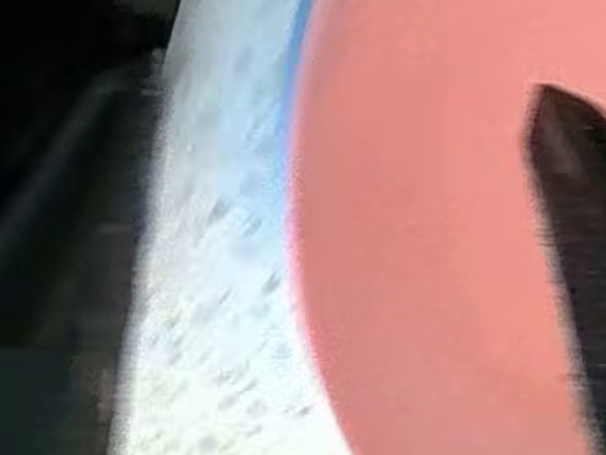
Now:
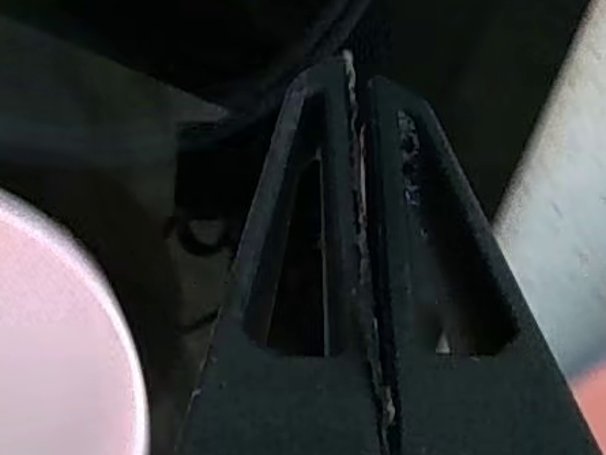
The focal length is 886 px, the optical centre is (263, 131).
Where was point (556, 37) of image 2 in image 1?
out of view
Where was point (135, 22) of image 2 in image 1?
out of view
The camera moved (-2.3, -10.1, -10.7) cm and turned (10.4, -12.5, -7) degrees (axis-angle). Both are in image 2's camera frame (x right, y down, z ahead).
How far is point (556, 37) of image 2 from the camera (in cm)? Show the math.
In image 1: out of view, so can't triangulate
Estimated depth ≈ 27.2 cm
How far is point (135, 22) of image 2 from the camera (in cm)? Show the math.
In image 1: out of view, so can't triangulate
Estimated depth ≈ 26.8 cm
